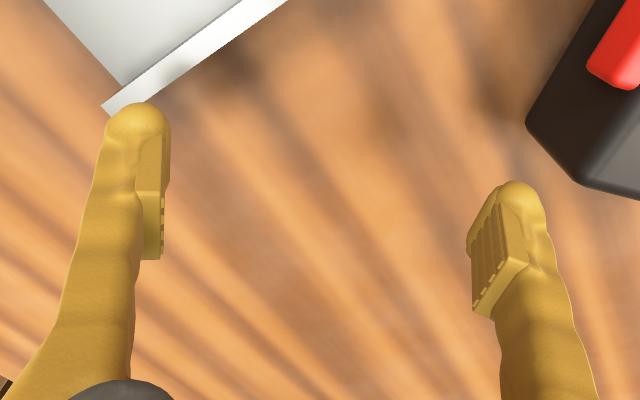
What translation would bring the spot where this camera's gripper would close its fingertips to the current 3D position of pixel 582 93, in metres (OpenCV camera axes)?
(0.085, -0.029, 0.003)

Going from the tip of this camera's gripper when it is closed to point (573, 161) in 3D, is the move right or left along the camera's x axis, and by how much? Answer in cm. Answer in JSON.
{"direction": "right", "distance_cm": 8.0}

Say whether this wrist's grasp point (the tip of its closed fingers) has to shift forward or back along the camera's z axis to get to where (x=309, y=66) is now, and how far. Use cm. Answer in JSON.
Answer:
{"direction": "forward", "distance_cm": 2.6}

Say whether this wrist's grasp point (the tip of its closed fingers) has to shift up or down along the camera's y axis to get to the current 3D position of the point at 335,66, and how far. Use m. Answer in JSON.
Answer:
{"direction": "up", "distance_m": 0.046}

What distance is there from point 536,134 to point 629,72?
0.147ft

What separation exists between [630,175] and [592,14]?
0.06 meters

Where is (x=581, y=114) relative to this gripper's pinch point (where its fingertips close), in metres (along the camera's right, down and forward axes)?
(0.083, -0.022, 0.001)

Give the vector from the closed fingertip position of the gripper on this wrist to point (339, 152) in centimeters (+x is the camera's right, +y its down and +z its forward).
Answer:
(0.5, -1.5, 4.8)

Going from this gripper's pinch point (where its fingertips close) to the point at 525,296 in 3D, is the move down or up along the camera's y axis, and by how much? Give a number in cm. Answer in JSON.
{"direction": "down", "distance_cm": 2.9}

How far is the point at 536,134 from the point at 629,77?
0.144ft

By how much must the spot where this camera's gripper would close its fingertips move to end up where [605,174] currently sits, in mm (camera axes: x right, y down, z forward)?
(87, -2, -5)

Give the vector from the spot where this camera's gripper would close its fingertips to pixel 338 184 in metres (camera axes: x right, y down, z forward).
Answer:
(0.005, -0.001, 0.057)

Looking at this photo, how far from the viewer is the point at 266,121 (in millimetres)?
175

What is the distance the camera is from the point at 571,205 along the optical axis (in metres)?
0.20

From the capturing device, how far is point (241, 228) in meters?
0.21

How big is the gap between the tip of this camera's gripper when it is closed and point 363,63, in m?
0.06

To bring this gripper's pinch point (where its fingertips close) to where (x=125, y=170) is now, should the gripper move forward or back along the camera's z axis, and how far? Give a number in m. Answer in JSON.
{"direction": "back", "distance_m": 0.038}

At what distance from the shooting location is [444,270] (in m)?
0.22

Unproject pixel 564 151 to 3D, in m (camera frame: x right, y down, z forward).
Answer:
(0.084, -0.017, 0.141)

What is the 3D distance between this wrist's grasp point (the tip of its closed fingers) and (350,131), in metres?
0.05
